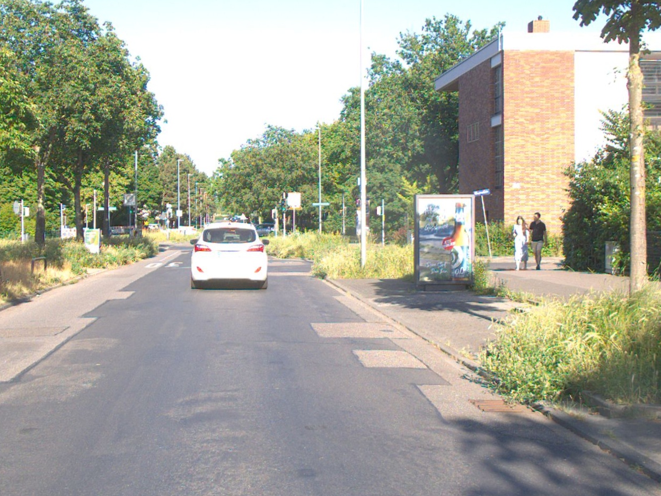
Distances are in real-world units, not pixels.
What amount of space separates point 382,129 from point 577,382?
56.3 meters

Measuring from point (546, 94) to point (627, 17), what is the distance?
34803 millimetres

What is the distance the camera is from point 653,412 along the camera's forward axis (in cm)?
700

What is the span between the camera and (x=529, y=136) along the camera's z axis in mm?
42759

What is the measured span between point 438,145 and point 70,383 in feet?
167

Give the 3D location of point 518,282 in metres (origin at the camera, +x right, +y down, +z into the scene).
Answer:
(4.17, 0.72, 19.46)

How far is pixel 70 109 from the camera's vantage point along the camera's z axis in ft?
99.6

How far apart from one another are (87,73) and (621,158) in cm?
1808

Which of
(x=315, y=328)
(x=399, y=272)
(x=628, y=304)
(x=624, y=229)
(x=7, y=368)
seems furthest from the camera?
(x=399, y=272)

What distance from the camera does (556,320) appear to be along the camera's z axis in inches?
359

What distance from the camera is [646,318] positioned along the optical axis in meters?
7.78

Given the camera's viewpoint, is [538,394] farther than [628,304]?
No

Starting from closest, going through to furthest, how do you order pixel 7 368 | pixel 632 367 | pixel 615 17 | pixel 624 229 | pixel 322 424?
pixel 322 424
pixel 632 367
pixel 7 368
pixel 615 17
pixel 624 229

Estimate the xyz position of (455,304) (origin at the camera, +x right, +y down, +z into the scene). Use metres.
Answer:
(2.25, 0.97, 15.71)

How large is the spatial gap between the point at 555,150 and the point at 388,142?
19.1 meters

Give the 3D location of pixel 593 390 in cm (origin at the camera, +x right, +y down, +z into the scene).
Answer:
(228, 117, 765)

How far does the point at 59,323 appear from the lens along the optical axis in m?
13.1

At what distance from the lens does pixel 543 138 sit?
42.9 metres

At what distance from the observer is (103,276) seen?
25663mm

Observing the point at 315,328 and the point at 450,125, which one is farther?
the point at 450,125

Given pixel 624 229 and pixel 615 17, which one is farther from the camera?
pixel 624 229

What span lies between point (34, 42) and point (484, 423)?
28.5 meters

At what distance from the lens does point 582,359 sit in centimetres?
798
